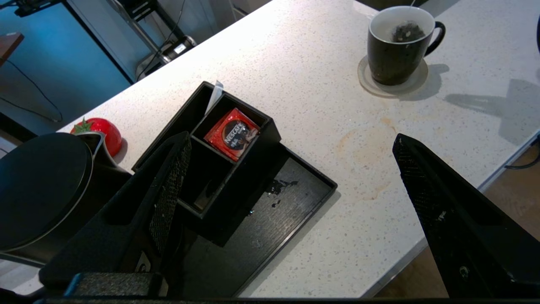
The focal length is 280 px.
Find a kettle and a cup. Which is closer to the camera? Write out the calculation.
Kettle: at (38, 190), depth ≈ 25.1 cm
Cup: at (394, 59), depth ≈ 40.3 cm
Compare the depths: 25.1 < 40.3
Closer to the camera: kettle
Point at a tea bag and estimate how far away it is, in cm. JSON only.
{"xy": [406, 30], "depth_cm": 40.2}
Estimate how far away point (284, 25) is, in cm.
59.9
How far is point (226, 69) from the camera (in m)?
0.568
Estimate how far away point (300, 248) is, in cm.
36.3
